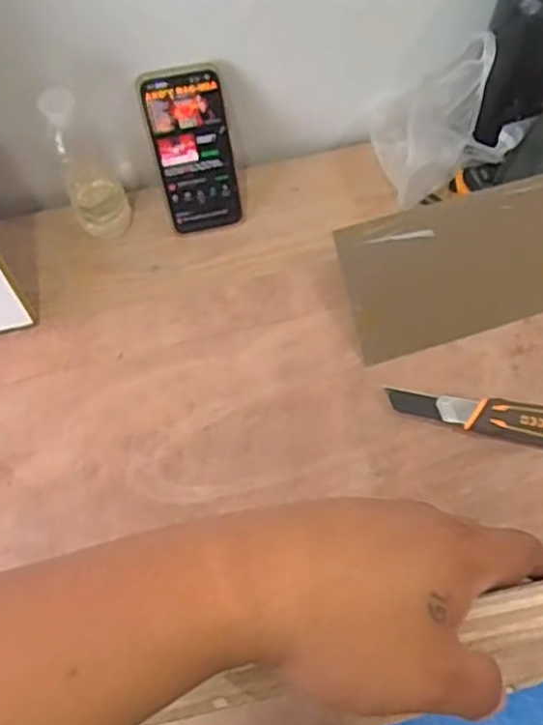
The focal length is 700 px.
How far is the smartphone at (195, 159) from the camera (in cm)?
71.1
